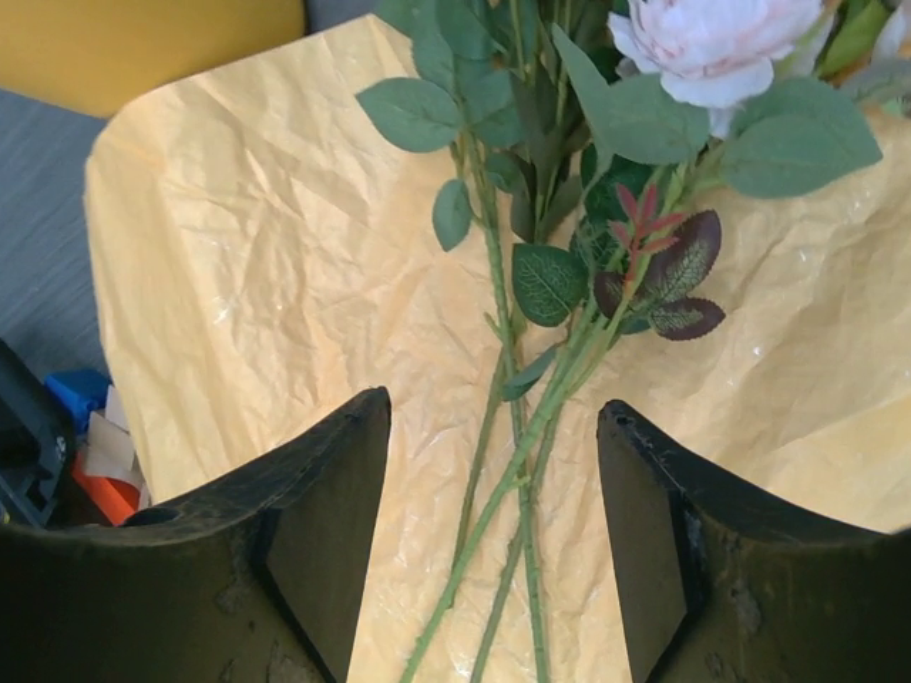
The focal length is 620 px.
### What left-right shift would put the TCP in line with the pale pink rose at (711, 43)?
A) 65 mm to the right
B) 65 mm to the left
A) 65 mm to the right

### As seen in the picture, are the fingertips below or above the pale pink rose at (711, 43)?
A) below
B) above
A) below

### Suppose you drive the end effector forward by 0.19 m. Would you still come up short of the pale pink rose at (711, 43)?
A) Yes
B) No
B) No

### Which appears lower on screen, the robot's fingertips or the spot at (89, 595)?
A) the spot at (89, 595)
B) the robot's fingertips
A) the spot at (89, 595)

